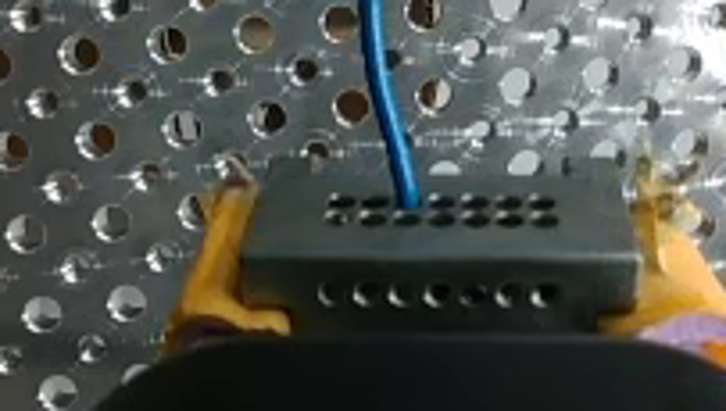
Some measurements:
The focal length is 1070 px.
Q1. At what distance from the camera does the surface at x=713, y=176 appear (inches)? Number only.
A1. 10.2

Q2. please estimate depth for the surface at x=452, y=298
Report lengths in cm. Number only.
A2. 11.8

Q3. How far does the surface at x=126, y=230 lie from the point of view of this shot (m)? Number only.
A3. 0.263

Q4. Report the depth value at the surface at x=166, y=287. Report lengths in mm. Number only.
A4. 265

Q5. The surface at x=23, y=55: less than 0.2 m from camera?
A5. no

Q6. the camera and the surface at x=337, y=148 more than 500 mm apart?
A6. no

